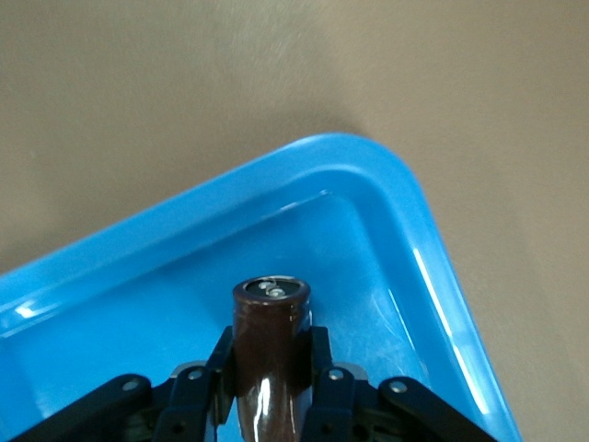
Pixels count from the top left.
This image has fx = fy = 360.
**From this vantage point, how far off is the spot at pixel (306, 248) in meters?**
I'd estimate 0.168 m.

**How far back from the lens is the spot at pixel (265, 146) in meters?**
Approximately 0.166 m.

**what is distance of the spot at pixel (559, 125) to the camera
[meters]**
Approximately 0.158 m.

